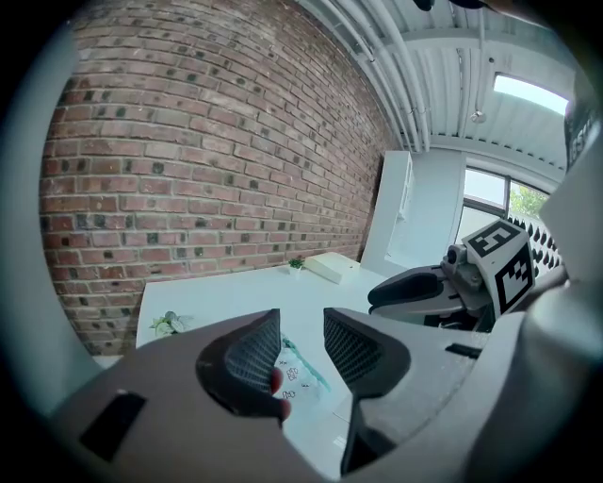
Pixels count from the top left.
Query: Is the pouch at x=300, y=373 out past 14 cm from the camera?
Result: Yes
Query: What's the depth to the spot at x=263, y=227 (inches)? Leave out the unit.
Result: 26.4
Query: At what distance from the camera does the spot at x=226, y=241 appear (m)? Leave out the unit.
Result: 0.563
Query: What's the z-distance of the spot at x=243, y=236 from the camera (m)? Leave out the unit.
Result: 0.611
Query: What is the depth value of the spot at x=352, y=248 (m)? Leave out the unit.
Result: 1.459
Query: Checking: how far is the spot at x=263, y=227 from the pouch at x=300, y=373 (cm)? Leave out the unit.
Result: 58.2
